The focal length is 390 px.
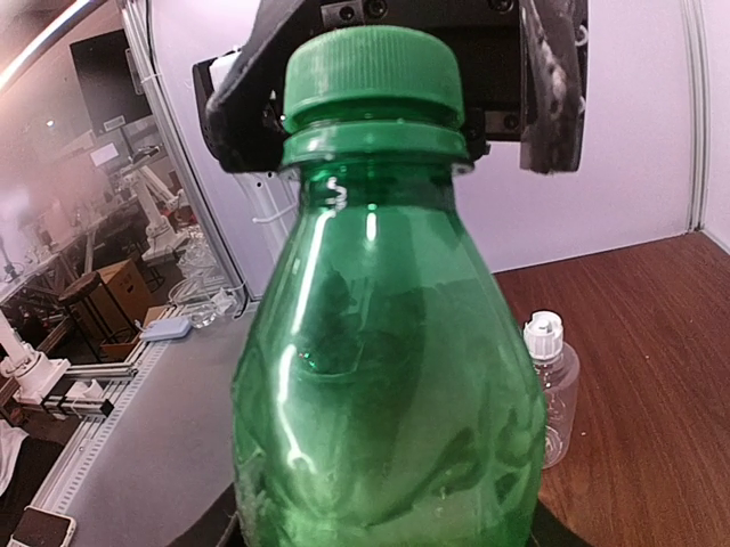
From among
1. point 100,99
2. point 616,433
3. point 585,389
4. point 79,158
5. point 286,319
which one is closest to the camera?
point 286,319

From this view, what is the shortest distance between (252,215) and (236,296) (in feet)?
0.638

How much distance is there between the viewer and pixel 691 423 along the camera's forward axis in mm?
309

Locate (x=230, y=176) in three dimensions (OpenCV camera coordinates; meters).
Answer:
(-0.271, -0.185, 0.705)

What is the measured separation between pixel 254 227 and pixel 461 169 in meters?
0.735

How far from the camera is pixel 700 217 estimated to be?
0.606 meters

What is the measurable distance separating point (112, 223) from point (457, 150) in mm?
3598

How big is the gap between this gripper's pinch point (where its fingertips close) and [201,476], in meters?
0.485

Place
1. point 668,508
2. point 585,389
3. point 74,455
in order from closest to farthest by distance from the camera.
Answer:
point 668,508 → point 585,389 → point 74,455

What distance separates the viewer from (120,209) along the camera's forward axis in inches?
113.45

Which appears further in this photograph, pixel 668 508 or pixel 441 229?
pixel 668 508

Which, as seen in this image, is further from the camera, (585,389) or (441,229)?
(585,389)

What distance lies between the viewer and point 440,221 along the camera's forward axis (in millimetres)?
64

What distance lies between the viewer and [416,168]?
6.2 centimetres

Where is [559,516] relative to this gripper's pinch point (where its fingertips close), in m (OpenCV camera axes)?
(0.183, 0.186, 0.203)

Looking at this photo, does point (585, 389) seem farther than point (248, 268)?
No

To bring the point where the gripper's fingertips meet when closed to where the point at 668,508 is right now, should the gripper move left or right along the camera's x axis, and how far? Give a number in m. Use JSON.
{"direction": "right", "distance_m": 0.290}

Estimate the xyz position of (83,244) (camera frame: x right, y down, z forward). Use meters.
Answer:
(-2.403, -0.225, 2.625)

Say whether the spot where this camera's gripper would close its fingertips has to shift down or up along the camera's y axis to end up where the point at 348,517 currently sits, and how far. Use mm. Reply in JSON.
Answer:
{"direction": "up", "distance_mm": 17}

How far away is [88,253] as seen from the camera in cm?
266.6

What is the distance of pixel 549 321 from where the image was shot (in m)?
0.283

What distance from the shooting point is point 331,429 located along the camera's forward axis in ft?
0.175

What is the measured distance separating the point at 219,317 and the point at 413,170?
2.771 ft

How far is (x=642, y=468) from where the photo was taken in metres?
0.297

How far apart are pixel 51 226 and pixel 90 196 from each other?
0.431 m

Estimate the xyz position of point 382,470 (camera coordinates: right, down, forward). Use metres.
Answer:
(0.002, 0.029, 0.052)

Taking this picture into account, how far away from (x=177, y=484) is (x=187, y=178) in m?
0.569
